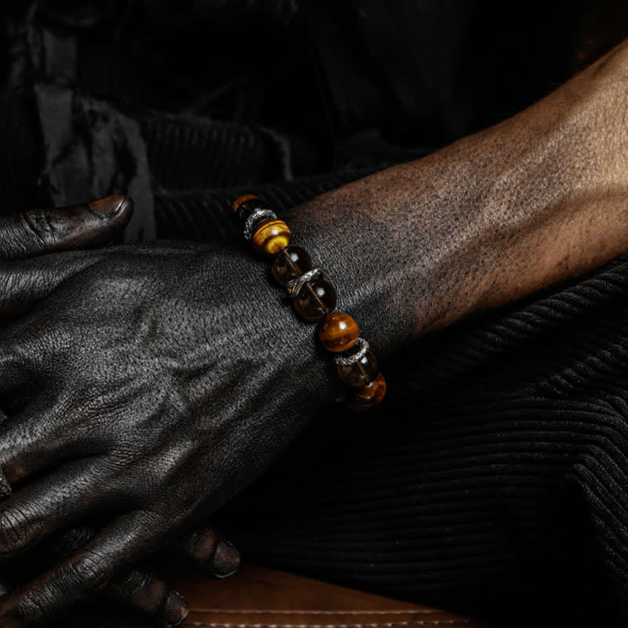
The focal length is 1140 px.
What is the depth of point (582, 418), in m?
0.32
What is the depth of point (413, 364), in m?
0.35
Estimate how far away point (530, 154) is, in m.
0.36
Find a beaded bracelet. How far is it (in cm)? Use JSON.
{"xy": [313, 301], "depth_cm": 32.3}
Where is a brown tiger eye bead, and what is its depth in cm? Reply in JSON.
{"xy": [315, 301], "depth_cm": 32.3}
